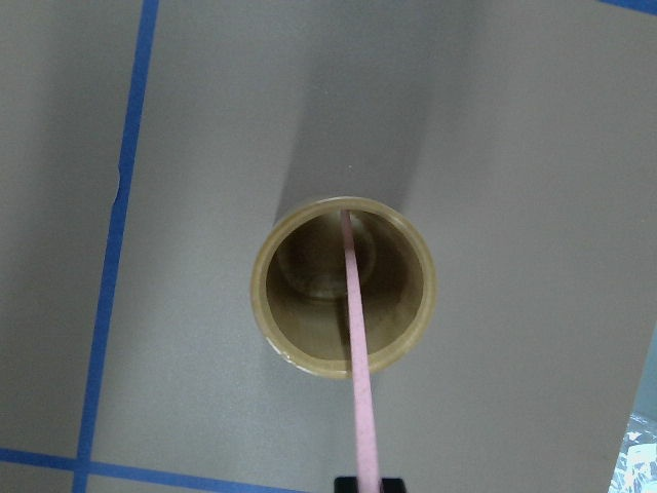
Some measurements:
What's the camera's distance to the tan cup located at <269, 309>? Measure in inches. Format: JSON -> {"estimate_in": 9}
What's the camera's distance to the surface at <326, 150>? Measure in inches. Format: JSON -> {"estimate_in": 13}
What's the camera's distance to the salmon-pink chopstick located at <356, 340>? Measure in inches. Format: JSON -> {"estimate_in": 8}
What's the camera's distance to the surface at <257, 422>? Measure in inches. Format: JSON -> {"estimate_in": 14}
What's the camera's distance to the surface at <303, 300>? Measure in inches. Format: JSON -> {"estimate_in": 12}
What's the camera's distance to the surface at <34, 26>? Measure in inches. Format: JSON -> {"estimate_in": 12}
